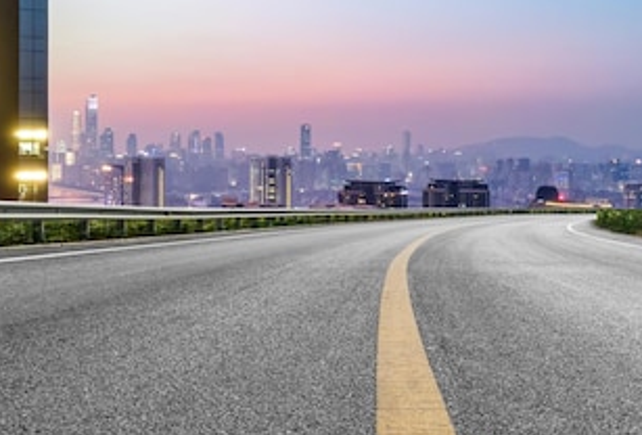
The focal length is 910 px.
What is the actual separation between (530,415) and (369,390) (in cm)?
74

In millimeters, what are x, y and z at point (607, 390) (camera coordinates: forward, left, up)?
(3784, -1214, -732)

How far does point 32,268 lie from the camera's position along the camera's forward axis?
1012 centimetres

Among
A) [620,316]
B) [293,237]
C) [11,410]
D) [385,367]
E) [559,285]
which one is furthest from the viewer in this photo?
[293,237]

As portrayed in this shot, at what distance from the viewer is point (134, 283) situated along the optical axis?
8.65 m

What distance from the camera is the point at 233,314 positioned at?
6.32m

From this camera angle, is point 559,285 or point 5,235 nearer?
point 559,285

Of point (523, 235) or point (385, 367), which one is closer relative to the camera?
point (385, 367)

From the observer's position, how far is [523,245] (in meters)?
18.0

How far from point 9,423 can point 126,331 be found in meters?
2.24

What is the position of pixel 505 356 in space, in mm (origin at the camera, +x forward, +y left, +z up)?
(4636, -949, -715)

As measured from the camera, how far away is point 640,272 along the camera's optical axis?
10.5 meters

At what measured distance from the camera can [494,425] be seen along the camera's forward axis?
318 cm

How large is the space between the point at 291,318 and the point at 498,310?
1.61 metres

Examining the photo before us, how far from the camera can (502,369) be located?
4287 millimetres

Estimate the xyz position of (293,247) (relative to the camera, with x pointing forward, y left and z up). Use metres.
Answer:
(15.78, 0.44, -0.51)

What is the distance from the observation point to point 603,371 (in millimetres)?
4223

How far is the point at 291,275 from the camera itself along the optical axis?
9533mm

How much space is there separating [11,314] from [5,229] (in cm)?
1094

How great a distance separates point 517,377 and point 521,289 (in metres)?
4.37

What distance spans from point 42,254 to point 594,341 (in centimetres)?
945

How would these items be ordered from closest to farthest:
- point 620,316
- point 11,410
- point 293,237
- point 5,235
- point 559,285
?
point 11,410 < point 620,316 < point 559,285 < point 5,235 < point 293,237

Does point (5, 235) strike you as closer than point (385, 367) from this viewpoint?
No
